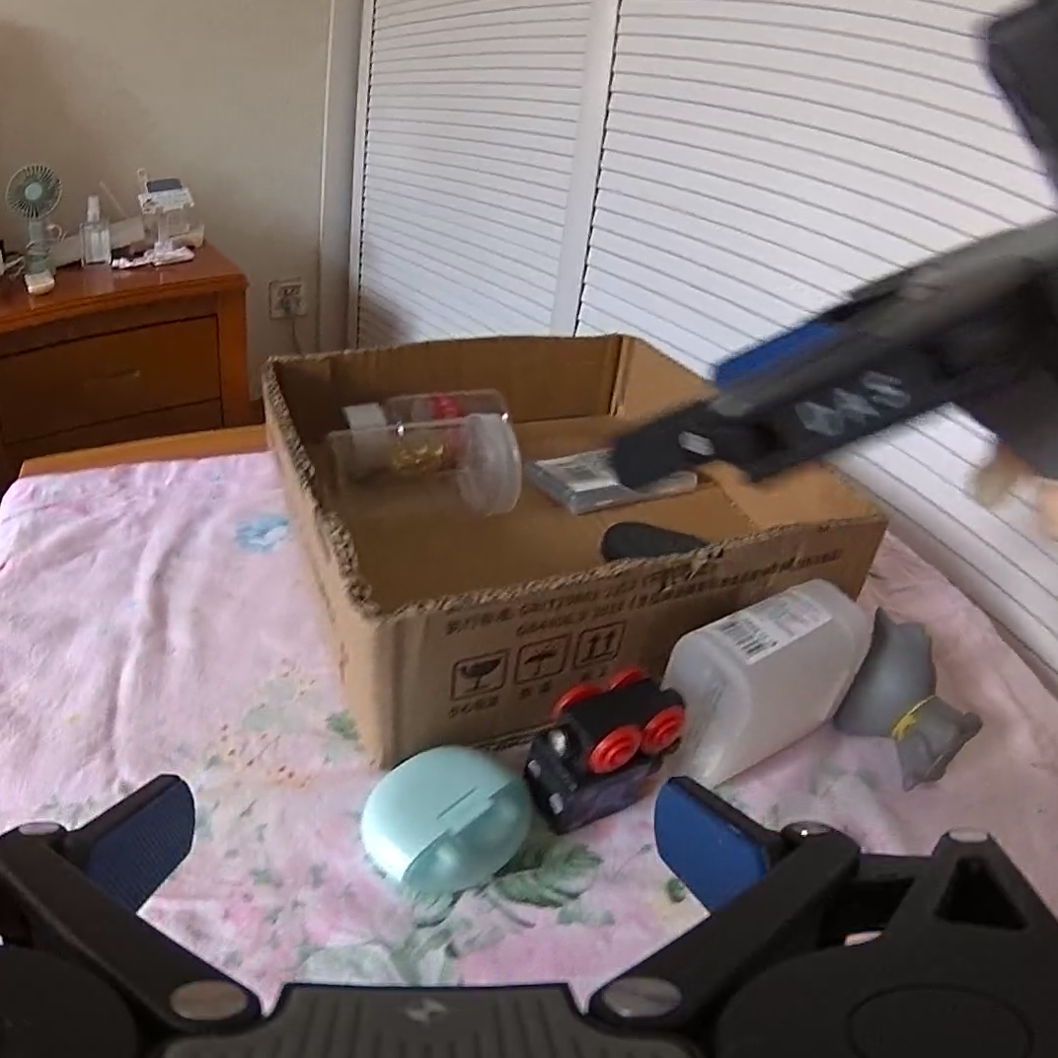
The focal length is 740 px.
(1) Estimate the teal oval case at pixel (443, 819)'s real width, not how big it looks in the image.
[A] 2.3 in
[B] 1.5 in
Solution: [A] 2.3 in
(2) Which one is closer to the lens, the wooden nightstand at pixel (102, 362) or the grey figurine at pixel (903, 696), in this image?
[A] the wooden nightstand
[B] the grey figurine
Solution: [B] the grey figurine
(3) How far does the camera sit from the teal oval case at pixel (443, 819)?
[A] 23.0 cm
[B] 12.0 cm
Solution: [A] 23.0 cm
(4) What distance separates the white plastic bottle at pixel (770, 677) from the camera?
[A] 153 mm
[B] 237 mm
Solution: [B] 237 mm
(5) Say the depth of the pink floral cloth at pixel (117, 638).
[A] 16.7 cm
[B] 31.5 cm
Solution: [B] 31.5 cm
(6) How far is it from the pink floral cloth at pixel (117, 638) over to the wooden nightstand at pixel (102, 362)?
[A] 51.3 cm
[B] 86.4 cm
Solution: [B] 86.4 cm
